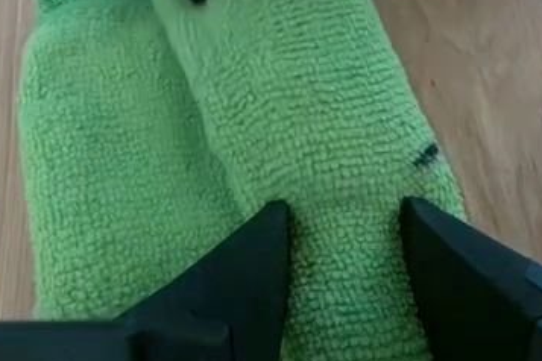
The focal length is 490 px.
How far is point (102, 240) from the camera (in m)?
0.107
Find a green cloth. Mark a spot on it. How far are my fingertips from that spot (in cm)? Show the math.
Where the fingertips would meet: pixel (344, 224), depth ≈ 11.0 cm
Green cloth: pixel (208, 109), depth ≈ 11.4 cm
Forward = object depth - fingertip depth = 11.4 - 11.0 = 0.4 cm
Right of the fingertips ≈ -3.1 cm
Down from the fingertips ≈ -2.6 cm
Total distance = sqrt(forward^2 + right^2 + down^2) = sqrt(0.4^2 + (-3.1)^2 + (-2.6)^2) = 4.1 cm
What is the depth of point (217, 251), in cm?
8.0
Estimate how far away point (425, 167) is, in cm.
10.4
